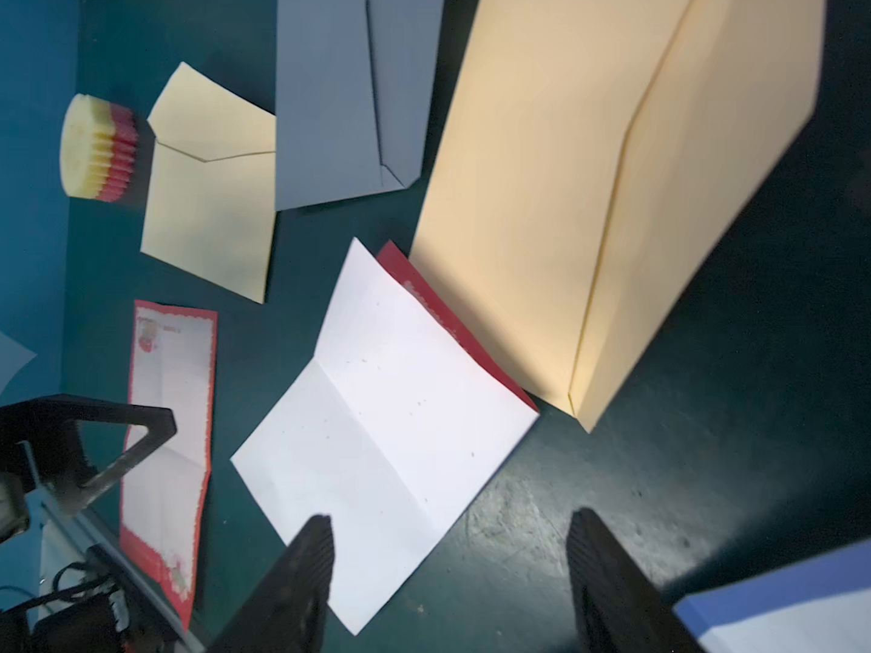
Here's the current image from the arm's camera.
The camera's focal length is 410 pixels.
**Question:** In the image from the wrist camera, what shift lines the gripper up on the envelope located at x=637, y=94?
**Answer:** Right by 79 millimeters and up by 86 millimeters

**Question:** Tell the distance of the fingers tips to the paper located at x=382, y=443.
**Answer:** Around 146 millimeters

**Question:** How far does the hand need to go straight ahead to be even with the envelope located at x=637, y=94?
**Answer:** Around 121 millimeters

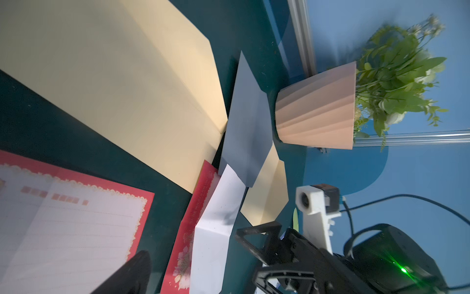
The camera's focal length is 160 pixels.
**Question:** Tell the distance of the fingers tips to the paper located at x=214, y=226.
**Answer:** Around 185 millimeters

